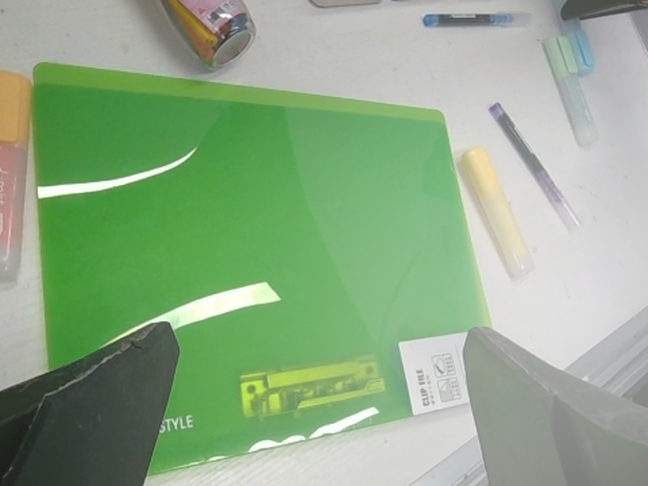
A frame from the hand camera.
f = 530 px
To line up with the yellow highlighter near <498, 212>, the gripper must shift right.
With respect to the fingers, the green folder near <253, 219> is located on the left.
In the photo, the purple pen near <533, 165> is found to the right of the gripper.
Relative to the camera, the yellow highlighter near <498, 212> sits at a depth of 451 mm.
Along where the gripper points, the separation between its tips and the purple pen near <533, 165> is 317 mm.
